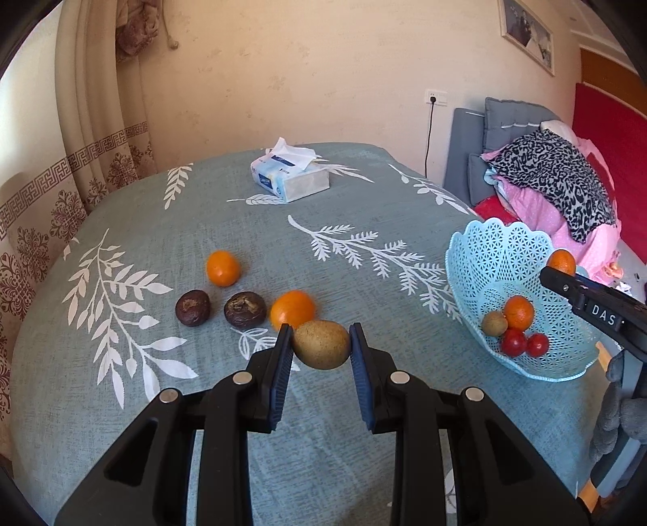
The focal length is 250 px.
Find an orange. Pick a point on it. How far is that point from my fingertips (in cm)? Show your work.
Where the fingertips would meet: pixel (320, 332), depth ≈ 13.1 cm
Orange: pixel (295, 307), depth ≈ 20.9 cm
Forward = object depth - fingertip depth = 20.9 - 13.1 = 7.8 cm
Right of the fingertips ≈ -2.1 cm
Down from the fingertips ≈ -0.1 cm
Straight-line distance = √(forward² + right² + down²) = √(7.8² + (-2.1)² + (-0.1)²) = 8.1 cm
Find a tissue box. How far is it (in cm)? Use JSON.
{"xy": [290, 183], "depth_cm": 37.9}
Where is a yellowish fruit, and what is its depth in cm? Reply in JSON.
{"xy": [322, 344], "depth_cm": 10.5}
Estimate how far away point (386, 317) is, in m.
0.233
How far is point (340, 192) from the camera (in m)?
0.419
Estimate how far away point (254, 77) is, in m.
0.846
